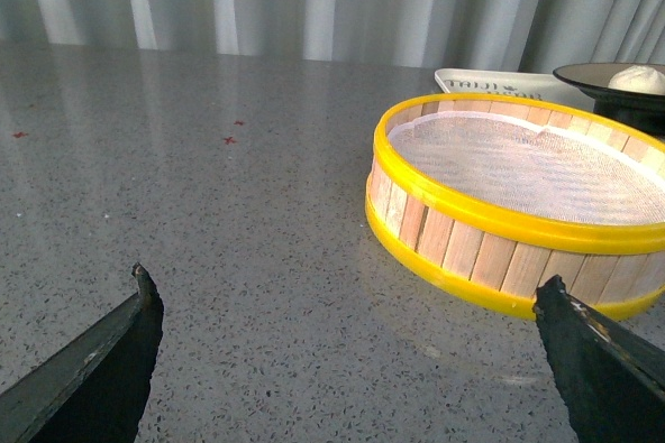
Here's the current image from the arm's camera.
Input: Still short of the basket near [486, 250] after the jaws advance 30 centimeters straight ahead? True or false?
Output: false
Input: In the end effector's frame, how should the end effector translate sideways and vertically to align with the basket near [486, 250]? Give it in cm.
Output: It's 9.4 centimeters to the right and 7.8 centimeters down.
